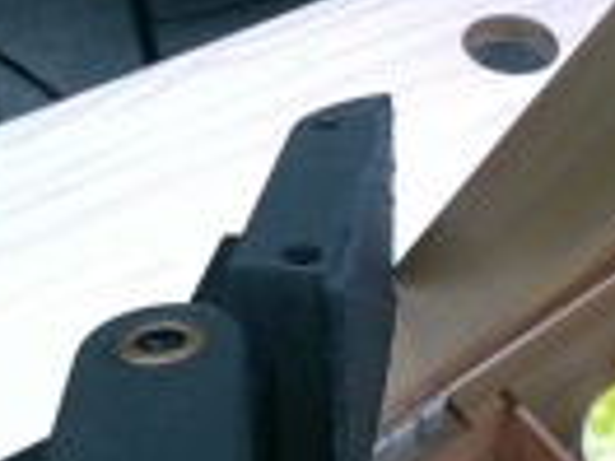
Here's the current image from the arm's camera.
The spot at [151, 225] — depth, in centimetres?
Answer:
42.9cm
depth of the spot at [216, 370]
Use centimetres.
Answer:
7.0cm
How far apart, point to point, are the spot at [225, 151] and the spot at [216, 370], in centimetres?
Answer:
39.1cm
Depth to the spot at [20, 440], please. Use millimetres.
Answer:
367mm
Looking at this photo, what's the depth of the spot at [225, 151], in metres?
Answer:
0.457m
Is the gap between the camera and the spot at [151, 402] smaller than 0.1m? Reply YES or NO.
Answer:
YES
